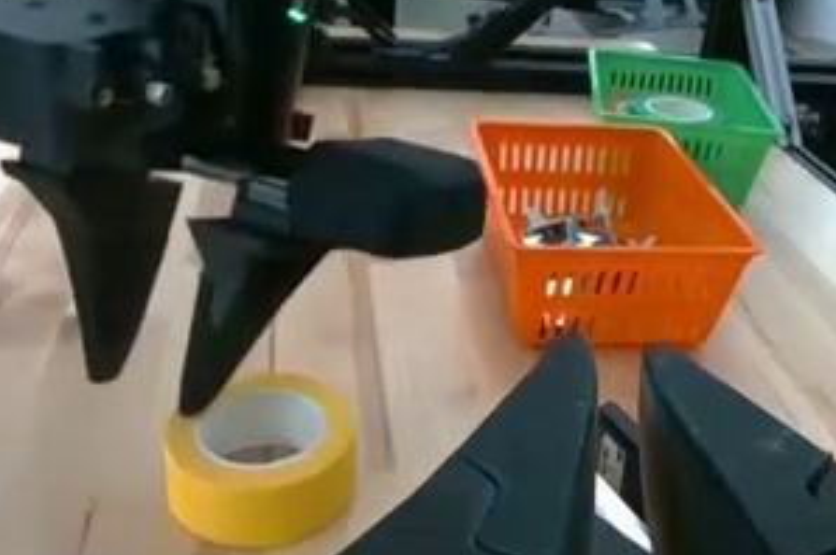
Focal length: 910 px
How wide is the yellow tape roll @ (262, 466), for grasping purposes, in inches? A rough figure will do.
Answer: roughly 2 inches
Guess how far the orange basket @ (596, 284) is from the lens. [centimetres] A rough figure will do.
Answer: roughly 39 centimetres
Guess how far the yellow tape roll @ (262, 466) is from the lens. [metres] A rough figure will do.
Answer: roughly 0.29 metres
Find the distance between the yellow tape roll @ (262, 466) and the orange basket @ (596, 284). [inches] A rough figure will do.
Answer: roughly 6 inches
